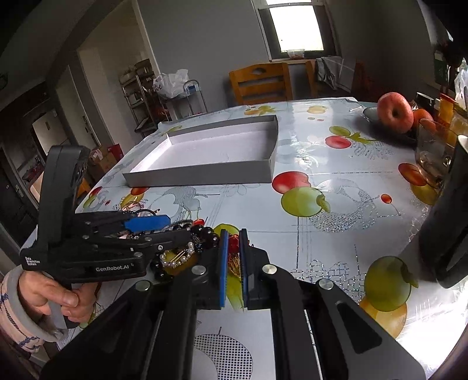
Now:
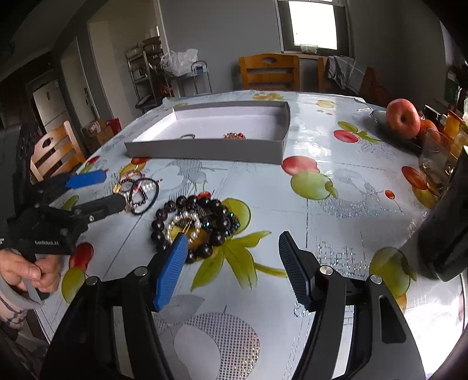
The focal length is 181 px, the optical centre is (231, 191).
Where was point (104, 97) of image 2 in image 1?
[103, 124]
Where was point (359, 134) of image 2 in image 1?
[352, 137]
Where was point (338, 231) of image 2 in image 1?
[330, 247]
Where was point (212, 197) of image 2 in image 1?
[205, 224]
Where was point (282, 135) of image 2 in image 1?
[270, 152]
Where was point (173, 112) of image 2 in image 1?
[167, 137]
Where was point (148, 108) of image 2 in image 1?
[148, 131]
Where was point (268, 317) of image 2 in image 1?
[260, 336]
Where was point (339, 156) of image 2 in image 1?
[331, 165]
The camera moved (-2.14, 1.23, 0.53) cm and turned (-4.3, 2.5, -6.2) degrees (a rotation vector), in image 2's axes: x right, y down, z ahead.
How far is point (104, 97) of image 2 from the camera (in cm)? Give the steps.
Same point in image 1: (103, 124)
Lens distortion: too large to triangulate
Depth by eye ≈ 162.5 cm
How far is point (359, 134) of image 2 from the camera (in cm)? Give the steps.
Same point in image 1: (352, 137)
Lens distortion: too large to triangulate
Depth by eye ≈ 27.9 cm
